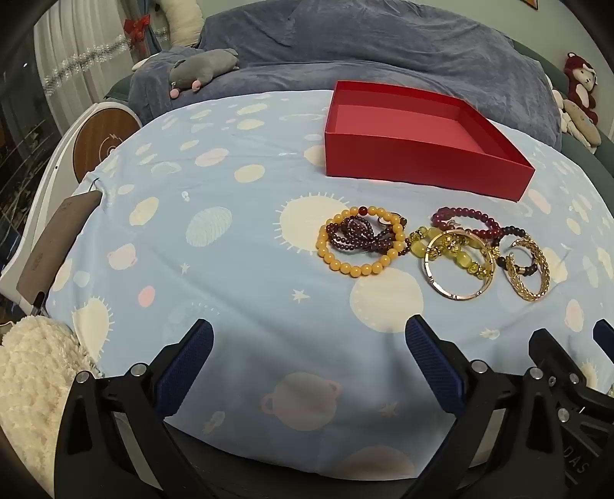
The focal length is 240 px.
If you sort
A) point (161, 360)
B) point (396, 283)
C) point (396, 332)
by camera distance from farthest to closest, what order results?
point (396, 283), point (396, 332), point (161, 360)

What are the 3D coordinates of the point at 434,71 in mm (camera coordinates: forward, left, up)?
(825, -656, 915)

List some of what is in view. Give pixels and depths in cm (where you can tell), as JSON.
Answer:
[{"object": "fluffy cream fabric", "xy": [30, 384]}, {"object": "grey plush toy", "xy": [203, 66], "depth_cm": 79.5}, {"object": "wide gold cuff", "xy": [529, 295]}, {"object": "yellow bead bracelet", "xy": [338, 263]}, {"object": "dark red bead bracelet", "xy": [476, 220]}, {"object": "empty red box", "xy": [422, 169], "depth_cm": 20.0}]

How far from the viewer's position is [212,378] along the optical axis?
11.8 cm

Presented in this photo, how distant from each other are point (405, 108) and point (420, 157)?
23.9 centimetres

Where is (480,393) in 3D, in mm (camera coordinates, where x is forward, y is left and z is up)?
(48, -54, -45)

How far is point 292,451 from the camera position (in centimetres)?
9.0

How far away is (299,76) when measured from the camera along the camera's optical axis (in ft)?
2.554

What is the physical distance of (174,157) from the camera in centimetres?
29.6

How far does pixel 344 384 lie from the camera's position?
0.374ft

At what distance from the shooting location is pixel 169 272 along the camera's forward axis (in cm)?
17.0

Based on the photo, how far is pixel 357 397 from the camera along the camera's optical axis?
0.109m

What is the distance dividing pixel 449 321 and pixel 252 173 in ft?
0.759

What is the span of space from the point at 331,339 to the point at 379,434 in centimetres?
6.5

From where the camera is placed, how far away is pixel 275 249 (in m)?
0.177

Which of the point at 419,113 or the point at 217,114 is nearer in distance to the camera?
the point at 419,113

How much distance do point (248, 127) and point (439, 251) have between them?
32.3cm

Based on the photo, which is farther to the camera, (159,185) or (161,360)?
(159,185)
